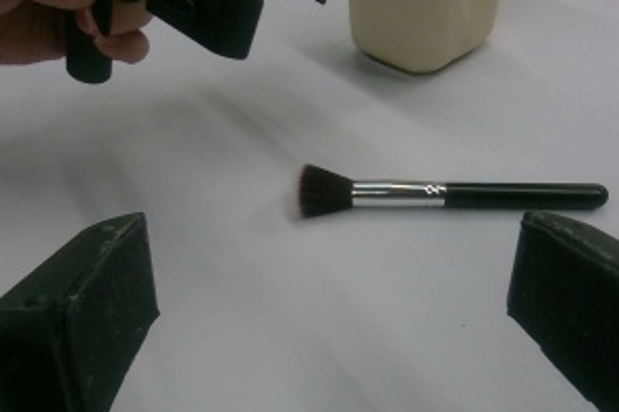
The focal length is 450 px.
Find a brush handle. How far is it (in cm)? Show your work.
Position in the image: (516, 196)
Opposite edges: (445, 196), (607, 196)
Size in pixels = 607 - 445 = 162 px
True size ≈ 7.2 cm
Depth = focal length × true size / size in pixels = 450 × 7.2 / 162 = 20.0 cm
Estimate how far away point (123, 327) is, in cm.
8.6
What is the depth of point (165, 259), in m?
0.230
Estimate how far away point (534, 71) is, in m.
0.290
